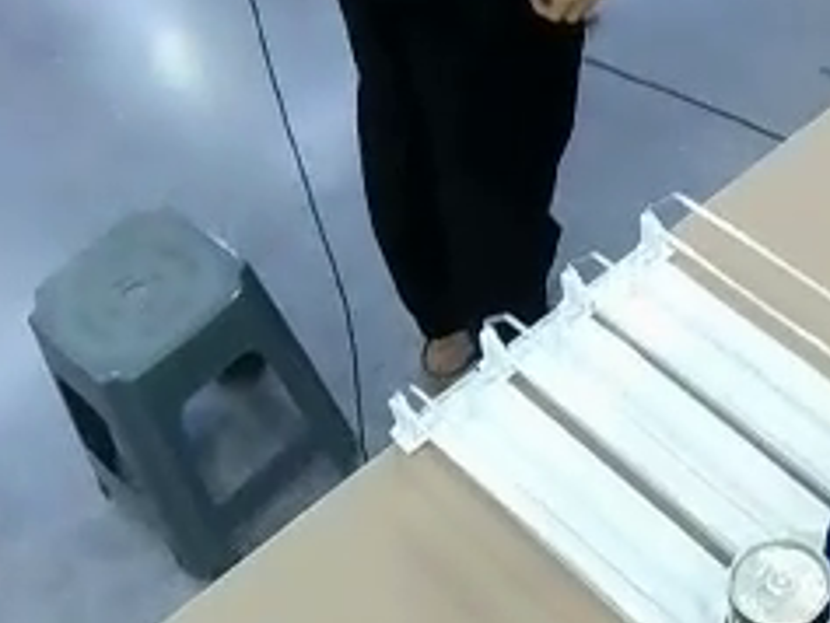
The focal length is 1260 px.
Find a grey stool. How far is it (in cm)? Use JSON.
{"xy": [152, 313], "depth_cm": 159.3}
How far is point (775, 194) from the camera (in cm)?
90.7
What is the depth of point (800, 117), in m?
2.236
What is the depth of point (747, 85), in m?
2.296
